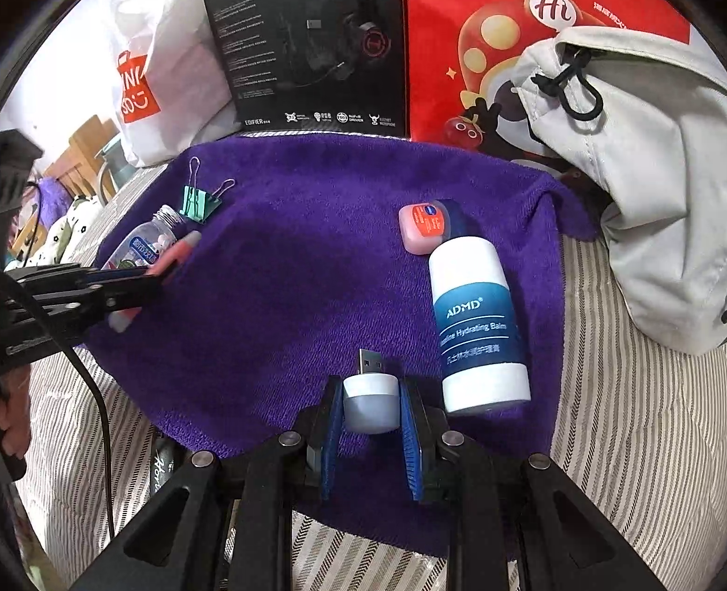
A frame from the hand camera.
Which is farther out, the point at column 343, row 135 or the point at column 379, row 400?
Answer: Of the pair the point at column 343, row 135 and the point at column 379, row 400, the one farther out is the point at column 343, row 135.
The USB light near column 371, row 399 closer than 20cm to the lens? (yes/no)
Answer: yes
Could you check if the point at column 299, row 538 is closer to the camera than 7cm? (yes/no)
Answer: no
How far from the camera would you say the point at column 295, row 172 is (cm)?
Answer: The point at column 295, row 172 has a depth from the camera of 21.3cm.
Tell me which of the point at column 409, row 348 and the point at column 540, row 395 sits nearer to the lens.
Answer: Between the point at column 409, row 348 and the point at column 540, row 395, the lens is nearest to the point at column 540, row 395.
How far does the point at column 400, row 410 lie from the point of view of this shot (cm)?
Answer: The point at column 400, row 410 has a depth from the camera of 10.6cm.
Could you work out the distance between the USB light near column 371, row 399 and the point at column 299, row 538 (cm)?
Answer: A string stretched from the USB light near column 371, row 399 to the point at column 299, row 538 would measure 8.0cm.
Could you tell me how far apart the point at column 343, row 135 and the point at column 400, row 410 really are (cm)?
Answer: The Euclidean distance from the point at column 343, row 135 to the point at column 400, row 410 measures 18.6cm.
